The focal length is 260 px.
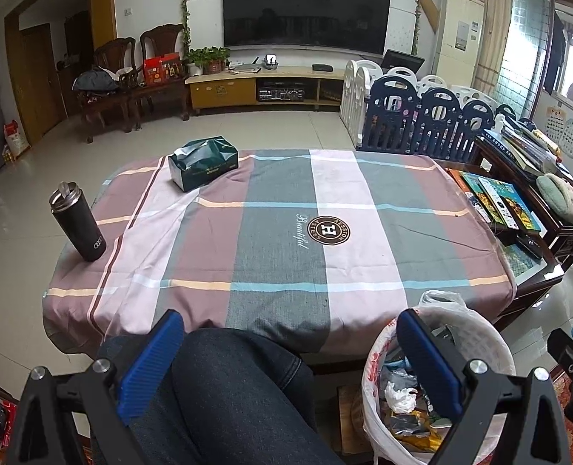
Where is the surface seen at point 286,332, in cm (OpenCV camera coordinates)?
(-0.1, 14.5, 36.2)

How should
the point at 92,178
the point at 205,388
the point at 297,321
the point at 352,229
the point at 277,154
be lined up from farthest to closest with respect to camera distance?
1. the point at 92,178
2. the point at 277,154
3. the point at 352,229
4. the point at 297,321
5. the point at 205,388

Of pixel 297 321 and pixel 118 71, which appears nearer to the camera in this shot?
pixel 297 321

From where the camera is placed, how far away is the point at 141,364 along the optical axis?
2.96 inches

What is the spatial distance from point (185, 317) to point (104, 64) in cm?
320.9

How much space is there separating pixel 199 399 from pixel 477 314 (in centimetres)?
44.4

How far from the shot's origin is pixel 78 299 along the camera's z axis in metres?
0.360

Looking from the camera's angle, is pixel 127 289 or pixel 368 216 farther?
pixel 368 216

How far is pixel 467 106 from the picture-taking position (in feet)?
4.663

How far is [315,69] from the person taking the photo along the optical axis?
2253 millimetres

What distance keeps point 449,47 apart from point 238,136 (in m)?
2.375

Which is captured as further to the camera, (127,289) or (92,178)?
(92,178)

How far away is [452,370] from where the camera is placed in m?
0.067

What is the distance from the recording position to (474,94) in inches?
78.53

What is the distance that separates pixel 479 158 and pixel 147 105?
304.1 centimetres

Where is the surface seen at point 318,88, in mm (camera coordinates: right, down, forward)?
(305, -1381, 2218)

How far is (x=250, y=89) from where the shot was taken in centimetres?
215.0

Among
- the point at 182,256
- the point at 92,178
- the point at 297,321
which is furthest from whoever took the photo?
the point at 92,178

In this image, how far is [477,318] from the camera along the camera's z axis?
34.1 cm

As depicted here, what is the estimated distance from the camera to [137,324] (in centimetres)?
34.2

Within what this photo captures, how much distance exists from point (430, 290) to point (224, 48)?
2684 millimetres

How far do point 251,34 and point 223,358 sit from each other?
2821 mm

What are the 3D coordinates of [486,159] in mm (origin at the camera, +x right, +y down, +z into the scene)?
(800, -301, 796)
